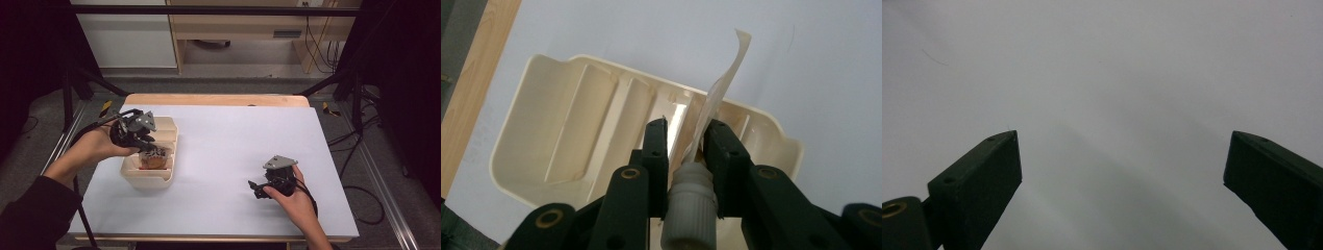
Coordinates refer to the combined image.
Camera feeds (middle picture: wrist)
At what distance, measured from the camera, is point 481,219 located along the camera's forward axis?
0.302 meters

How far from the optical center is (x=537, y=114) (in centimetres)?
21.8

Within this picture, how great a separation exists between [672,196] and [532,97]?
0.606ft

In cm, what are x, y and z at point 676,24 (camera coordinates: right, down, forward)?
(1.7, -11.8, 26.4)

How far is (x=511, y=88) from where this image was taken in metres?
0.308

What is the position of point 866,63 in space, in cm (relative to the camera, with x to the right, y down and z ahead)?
(20.0, -6.1, 21.9)

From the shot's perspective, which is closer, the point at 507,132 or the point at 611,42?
the point at 507,132

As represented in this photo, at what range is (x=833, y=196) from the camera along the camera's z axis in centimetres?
21.7

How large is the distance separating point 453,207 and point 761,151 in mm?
414

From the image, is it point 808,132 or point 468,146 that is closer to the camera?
point 808,132

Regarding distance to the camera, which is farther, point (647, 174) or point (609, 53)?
point (609, 53)

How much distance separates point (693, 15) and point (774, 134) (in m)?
0.162

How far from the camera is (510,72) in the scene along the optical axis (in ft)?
1.017

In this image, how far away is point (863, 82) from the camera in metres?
0.218

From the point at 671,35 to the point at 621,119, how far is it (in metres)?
0.122

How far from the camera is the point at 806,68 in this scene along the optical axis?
0.231 metres

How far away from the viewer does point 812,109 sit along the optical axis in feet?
0.743

